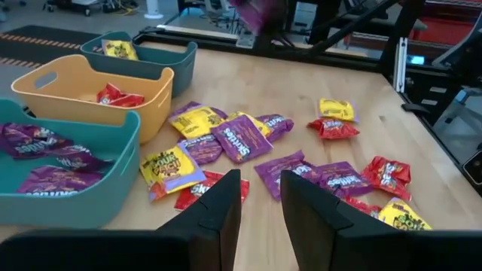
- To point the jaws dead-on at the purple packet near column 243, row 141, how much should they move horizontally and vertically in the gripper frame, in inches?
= left 0.4; down 3.4
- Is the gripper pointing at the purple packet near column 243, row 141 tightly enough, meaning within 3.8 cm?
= nope
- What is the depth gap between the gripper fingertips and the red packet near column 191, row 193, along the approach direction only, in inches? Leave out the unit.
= 6.9
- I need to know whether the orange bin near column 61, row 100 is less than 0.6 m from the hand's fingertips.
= yep
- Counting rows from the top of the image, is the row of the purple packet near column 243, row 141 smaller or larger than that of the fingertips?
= smaller
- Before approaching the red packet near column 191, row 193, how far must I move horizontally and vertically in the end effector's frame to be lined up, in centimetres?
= left 7.7; down 11.9
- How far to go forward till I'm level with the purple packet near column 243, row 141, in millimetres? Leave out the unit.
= 276
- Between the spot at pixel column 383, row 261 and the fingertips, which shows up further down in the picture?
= the spot at pixel column 383, row 261
